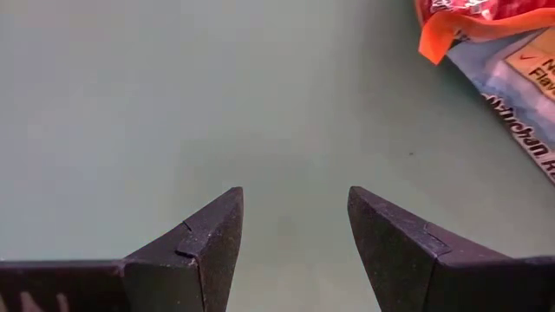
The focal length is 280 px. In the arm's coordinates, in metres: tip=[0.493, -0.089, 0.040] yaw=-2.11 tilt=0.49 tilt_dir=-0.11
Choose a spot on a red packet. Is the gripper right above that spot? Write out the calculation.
Red packet: pixel (486, 35)
Where the gripper would land: (311, 199)
Error right in the picture ≈ 0.066 m
Error up in the picture ≈ 0.061 m
Picture right, in the arm's axes = (cos(yaw), sin(yaw)) = (cos(-2.11), sin(-2.11)) = (-0.513, -0.858)
Picture up, in the arm's axes = (-sin(yaw), cos(yaw)) = (0.858, -0.513)
Move = error right × picture right + error up × picture up = 0.066 × (-0.513, -0.858) + 0.061 × (0.858, -0.513) = (0.018, -0.088) m
Goal = tip + move = (0.493, -0.089) + (0.018, -0.088) = (0.511, -0.177) m
Length of the move = √(0.018² + (-0.088)²) = 0.090 m
Lined up (within 0.02 m)? 0.090 ≥ 0.02, so no
